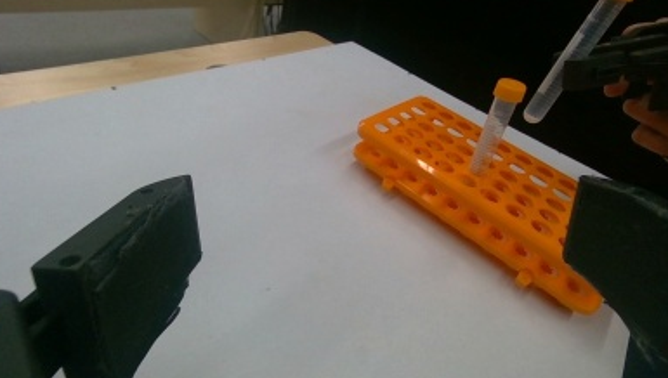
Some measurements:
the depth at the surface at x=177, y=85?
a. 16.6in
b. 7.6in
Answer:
a
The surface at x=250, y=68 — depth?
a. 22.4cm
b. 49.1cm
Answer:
b
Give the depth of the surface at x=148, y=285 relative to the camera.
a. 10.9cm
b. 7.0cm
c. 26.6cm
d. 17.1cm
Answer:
b
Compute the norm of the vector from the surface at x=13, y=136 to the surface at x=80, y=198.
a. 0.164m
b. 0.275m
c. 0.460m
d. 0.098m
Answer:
d
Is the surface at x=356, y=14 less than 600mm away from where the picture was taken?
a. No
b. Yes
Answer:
a
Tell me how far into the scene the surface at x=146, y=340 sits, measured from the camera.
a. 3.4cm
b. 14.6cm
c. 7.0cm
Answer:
c
